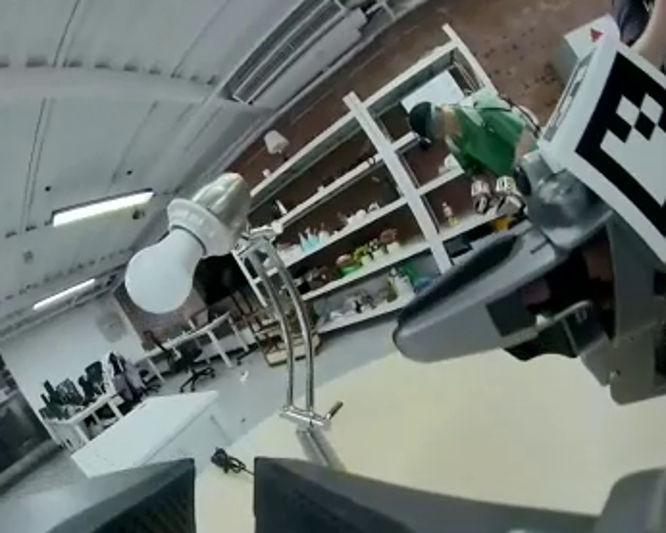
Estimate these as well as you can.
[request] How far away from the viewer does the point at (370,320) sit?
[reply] about 11.3 ft
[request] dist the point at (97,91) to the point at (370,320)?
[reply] about 11.0 ft
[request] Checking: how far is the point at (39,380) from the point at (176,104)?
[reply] about 16.5 ft
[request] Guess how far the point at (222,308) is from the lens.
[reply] about 14.6 ft
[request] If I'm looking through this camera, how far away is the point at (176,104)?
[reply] about 8.2 ft
